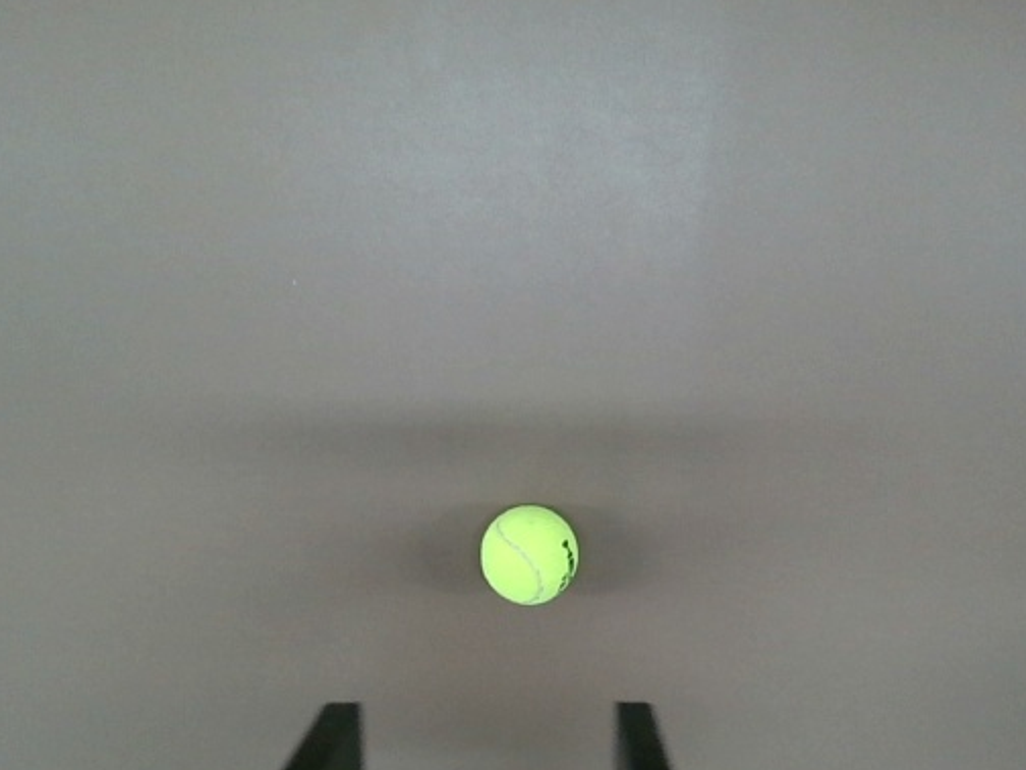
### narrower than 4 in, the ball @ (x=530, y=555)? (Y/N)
Y

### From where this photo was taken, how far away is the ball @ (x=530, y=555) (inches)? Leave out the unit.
19.6

